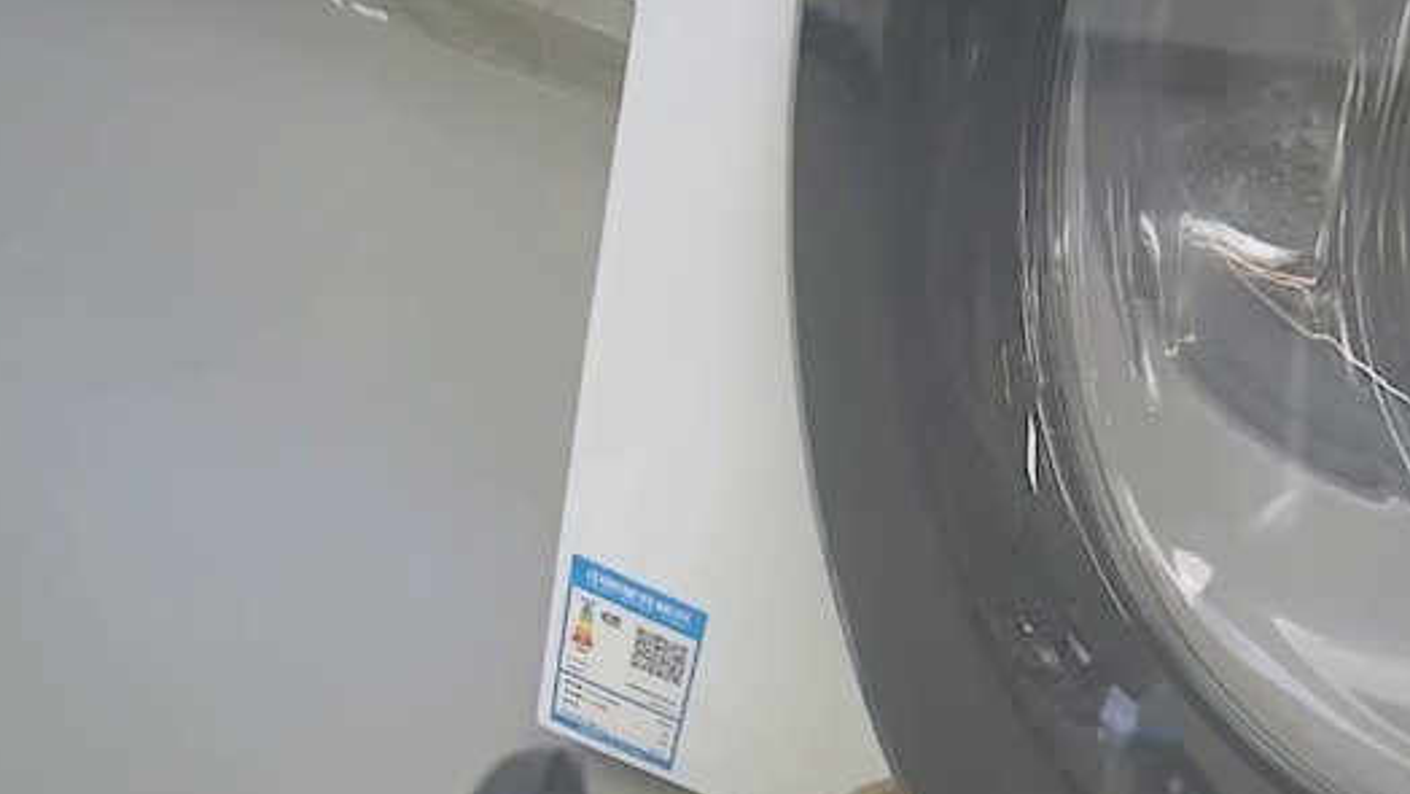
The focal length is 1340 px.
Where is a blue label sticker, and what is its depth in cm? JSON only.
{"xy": [625, 625], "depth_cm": 57.5}
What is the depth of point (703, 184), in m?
0.451
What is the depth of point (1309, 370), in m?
0.461
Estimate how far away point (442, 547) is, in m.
0.731
